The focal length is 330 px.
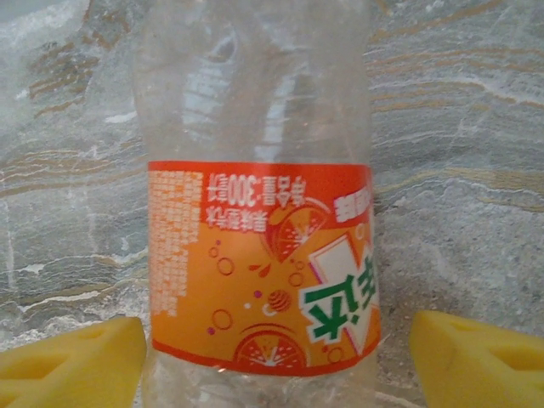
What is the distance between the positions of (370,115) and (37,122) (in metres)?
0.13

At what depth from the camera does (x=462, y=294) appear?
10.4 centimetres

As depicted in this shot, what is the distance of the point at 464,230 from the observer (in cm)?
10.5

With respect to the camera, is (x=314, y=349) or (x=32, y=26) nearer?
(x=314, y=349)

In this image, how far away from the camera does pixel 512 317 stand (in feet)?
0.33

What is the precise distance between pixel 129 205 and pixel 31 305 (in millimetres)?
59

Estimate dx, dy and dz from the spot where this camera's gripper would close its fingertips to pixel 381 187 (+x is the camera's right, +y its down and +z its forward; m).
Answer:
(0.035, -0.041, 0.017)

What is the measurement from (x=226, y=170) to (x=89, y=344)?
51 millimetres

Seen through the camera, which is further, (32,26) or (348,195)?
(32,26)

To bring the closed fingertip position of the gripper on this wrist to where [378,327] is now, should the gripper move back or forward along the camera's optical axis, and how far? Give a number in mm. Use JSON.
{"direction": "back", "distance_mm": 17}

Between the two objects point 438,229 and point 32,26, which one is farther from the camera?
point 32,26

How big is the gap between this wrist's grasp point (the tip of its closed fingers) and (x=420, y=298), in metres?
0.05

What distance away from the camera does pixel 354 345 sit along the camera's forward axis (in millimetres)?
67

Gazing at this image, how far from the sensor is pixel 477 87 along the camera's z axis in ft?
0.35

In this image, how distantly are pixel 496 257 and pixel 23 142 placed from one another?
18.3cm

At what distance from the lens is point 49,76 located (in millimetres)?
138

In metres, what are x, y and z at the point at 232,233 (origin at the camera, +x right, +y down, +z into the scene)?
(-0.007, 0.005, 0.061)

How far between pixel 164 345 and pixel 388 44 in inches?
4.47

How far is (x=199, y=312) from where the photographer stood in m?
0.07

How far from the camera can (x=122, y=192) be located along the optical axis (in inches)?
5.03

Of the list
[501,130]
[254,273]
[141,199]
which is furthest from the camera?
[141,199]

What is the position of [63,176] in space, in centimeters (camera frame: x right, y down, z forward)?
(-8.5, -1.1, 13.3)

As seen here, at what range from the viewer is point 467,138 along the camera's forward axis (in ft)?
0.35

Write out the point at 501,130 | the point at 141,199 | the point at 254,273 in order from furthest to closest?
the point at 141,199, the point at 501,130, the point at 254,273

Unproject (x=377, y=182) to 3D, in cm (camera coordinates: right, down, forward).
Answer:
(3.5, -0.7, 11.0)

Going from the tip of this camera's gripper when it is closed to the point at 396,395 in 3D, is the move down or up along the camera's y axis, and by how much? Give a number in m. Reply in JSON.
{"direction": "down", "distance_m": 0.026}

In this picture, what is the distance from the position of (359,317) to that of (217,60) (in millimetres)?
62
